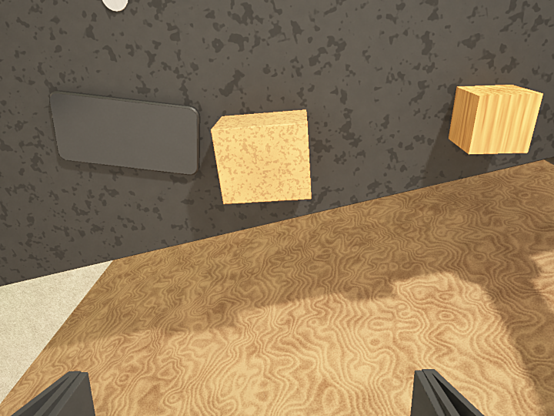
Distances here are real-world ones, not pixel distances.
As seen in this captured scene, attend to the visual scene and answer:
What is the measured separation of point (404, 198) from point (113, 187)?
2.272 ft

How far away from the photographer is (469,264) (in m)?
0.64

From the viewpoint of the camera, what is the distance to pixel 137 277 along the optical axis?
940 millimetres

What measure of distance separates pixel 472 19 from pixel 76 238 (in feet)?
1.59

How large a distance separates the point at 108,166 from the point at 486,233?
2.149 feet

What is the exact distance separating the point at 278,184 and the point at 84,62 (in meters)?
0.23

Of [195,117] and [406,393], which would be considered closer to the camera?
[195,117]

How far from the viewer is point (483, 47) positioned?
0.34 meters

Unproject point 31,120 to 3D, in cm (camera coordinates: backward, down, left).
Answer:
(-39.5, -9.3, 26.1)

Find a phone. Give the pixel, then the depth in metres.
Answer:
[126,132], 0.387 metres

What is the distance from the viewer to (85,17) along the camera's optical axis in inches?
13.71

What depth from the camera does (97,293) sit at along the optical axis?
926mm

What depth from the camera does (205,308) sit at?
744 millimetres

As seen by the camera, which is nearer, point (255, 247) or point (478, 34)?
point (478, 34)

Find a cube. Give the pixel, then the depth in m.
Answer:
[494,119], 0.320 m

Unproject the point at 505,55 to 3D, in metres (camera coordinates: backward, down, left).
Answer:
(-0.344, -0.141, -0.211)

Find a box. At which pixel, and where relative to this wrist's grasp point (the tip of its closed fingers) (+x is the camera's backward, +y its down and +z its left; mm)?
[262,156], offset (-253, -92, 7)

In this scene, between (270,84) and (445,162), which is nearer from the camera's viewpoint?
(270,84)

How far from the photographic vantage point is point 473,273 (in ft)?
2.03

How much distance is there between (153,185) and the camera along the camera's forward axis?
42.2cm
